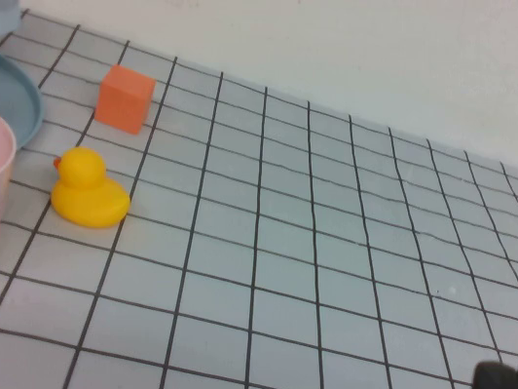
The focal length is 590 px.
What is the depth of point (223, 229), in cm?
43.1
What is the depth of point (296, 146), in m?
0.553
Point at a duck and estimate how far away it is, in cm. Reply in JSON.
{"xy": [88, 190], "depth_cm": 37.6}
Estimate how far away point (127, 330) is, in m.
0.337
